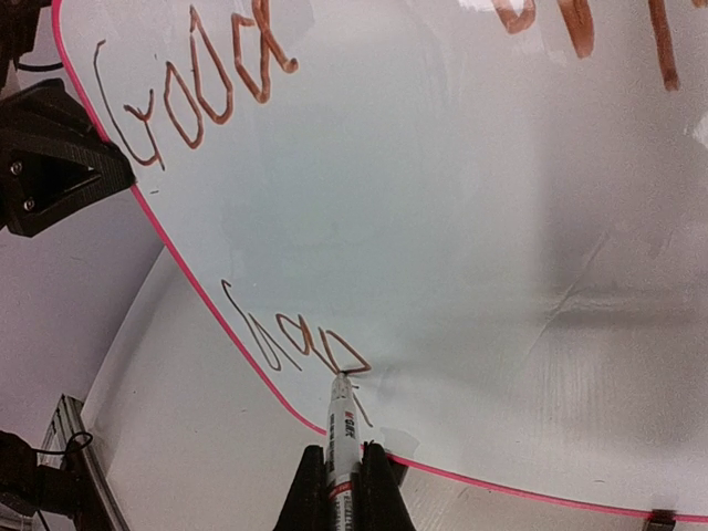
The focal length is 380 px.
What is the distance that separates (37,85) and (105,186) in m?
0.093

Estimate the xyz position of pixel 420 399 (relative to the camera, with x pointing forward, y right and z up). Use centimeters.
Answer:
(14.2, 2.9, -5.2)

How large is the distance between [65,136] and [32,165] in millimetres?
30

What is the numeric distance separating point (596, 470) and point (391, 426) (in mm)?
98

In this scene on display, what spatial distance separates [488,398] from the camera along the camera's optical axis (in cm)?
12.0

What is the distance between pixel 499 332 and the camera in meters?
0.098

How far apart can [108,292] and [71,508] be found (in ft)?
1.101

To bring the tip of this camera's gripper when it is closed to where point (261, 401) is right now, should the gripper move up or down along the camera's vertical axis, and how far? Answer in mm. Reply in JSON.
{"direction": "down", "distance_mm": 62}

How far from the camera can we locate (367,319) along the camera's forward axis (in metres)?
0.124

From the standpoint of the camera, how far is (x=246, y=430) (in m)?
0.294

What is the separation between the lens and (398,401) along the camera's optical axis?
0.152m

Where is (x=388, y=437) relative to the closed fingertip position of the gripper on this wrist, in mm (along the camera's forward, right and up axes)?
(90, 20, -38)

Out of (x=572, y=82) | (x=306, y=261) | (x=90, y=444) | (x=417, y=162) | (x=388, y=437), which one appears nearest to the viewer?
(x=572, y=82)

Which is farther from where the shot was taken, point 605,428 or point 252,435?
point 252,435

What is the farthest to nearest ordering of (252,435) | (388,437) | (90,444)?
(90,444), (252,435), (388,437)

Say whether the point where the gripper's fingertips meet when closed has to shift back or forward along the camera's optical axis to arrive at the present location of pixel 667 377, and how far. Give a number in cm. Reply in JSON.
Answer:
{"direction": "back", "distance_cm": 2.0}

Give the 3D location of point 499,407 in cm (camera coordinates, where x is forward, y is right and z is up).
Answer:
(11.9, 5.3, -4.9)

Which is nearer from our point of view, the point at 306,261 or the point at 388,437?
the point at 306,261

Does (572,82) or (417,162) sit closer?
(572,82)

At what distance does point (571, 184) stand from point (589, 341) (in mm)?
44

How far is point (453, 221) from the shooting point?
83mm

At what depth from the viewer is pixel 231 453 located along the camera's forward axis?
29.0 centimetres

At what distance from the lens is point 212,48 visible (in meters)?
0.083

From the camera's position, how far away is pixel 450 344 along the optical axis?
0.112 metres

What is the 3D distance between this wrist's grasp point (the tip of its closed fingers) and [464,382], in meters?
0.047

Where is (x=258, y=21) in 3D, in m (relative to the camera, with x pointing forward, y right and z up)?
(0.073, -0.020, 0.055)

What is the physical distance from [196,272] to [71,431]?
51.9 centimetres
